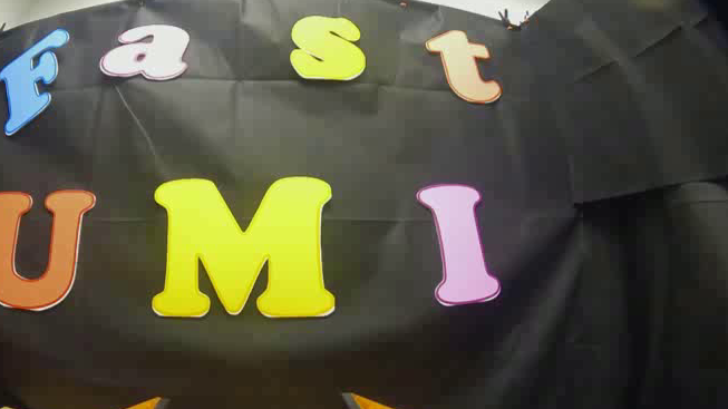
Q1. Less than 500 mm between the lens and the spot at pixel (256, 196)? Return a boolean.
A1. False

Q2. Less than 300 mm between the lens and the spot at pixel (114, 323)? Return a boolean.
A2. False

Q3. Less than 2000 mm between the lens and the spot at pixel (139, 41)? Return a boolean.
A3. True

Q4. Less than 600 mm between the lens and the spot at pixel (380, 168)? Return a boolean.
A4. False

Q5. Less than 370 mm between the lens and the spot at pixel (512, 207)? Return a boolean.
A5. False

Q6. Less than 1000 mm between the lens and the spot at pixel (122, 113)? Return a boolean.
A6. True

